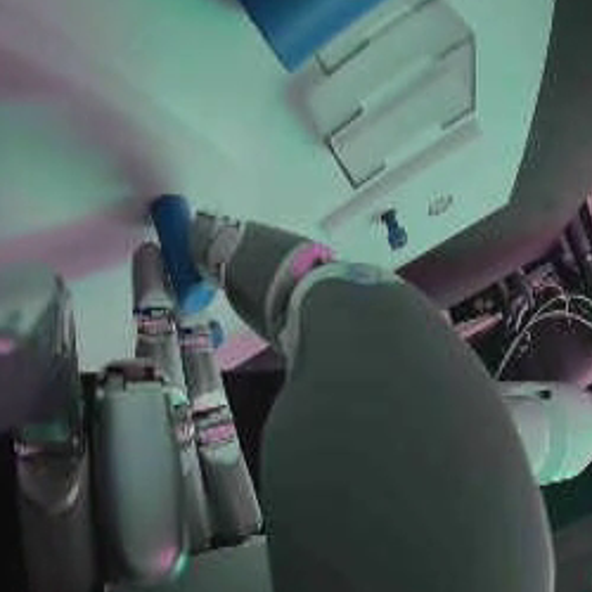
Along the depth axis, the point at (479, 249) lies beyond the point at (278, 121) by 11 inches.
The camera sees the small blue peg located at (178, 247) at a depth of 5 inches.
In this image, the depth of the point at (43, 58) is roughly 3 inches.
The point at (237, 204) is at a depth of 6 inches.
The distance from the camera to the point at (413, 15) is 4 inches.
